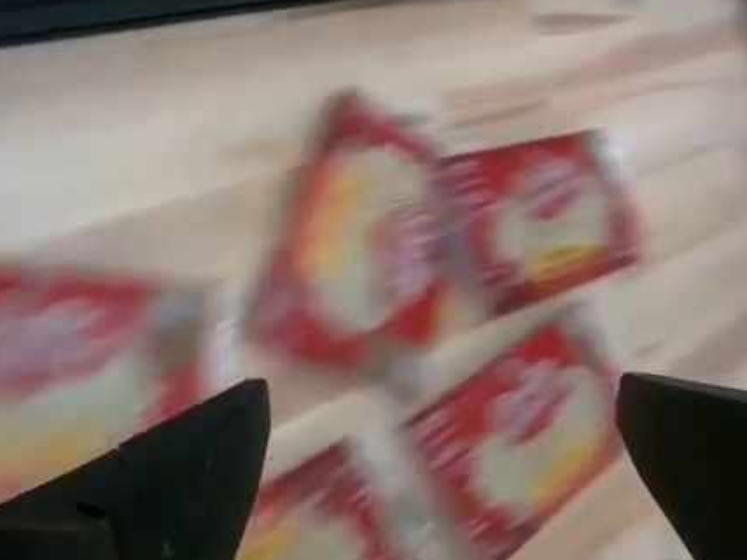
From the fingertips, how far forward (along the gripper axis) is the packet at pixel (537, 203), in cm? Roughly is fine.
30 cm.
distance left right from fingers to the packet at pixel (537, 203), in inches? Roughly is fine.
4 in to the right.
